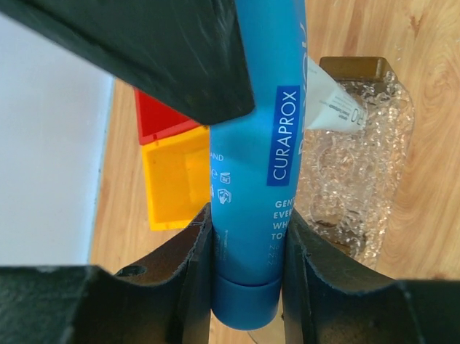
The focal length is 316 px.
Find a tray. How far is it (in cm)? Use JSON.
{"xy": [357, 177], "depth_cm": 35.1}
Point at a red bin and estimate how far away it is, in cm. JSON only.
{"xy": [161, 115], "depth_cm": 46.7}
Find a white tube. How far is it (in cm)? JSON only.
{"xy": [331, 109], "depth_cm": 24.9}
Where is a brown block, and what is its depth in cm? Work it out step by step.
Position in the image: (353, 68)
Endpoints: (356, 57), (356, 81)
Apparent span = 81 - 57 = 24 px
Physical span: about 2.1 cm
Depth = focal length * physical span / apparent span = 316 * 2.1 / 24 = 27.7 cm
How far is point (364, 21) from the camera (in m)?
0.35
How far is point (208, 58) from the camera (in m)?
0.06
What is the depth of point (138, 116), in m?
0.44
